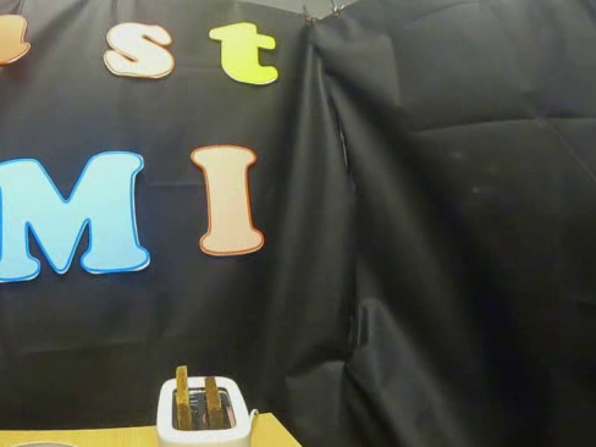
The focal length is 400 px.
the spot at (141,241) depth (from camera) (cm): 85.4
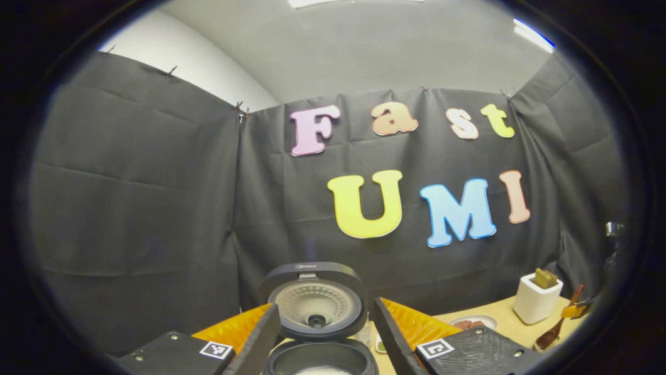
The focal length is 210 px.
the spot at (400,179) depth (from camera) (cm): 90.9
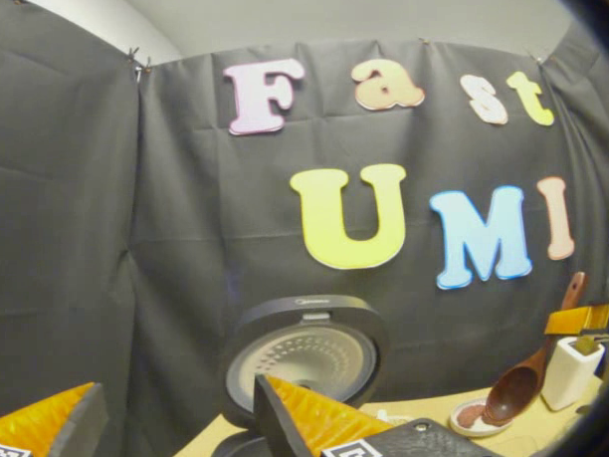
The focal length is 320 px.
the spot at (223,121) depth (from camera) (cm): 104.0
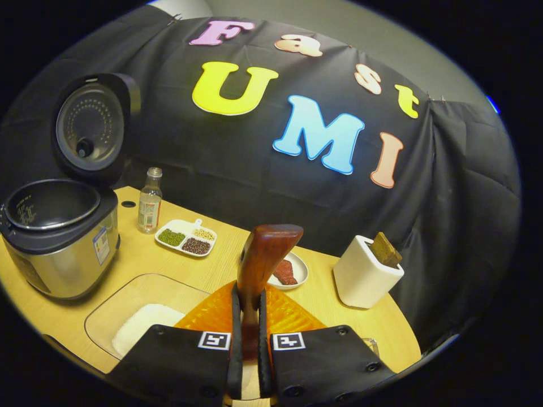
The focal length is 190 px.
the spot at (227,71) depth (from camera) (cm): 56.9
